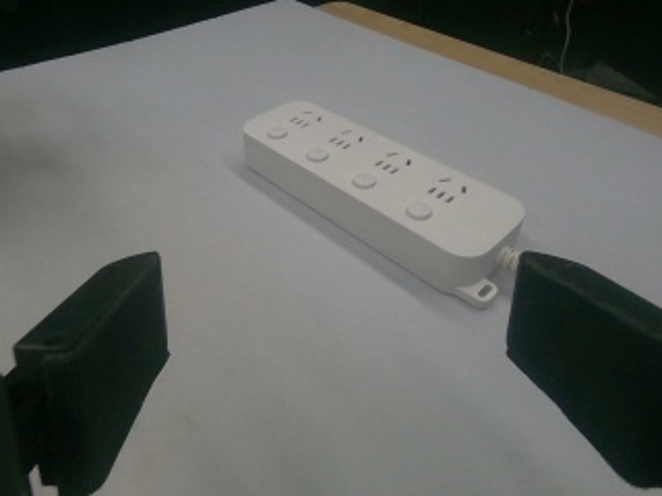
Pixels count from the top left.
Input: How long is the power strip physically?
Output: 18.9 centimetres
